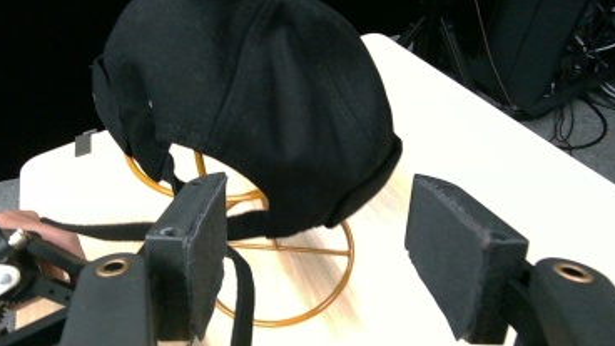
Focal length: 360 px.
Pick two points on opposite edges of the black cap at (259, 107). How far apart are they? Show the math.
Physical size ≈ 16.4 cm
Opposite edges: (129, 5), (372, 195)
Size in the image = √((372 - 129)² + (195 - 5)²) = 308 px
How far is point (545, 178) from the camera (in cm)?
39.7
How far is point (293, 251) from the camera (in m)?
0.372
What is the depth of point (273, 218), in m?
0.194
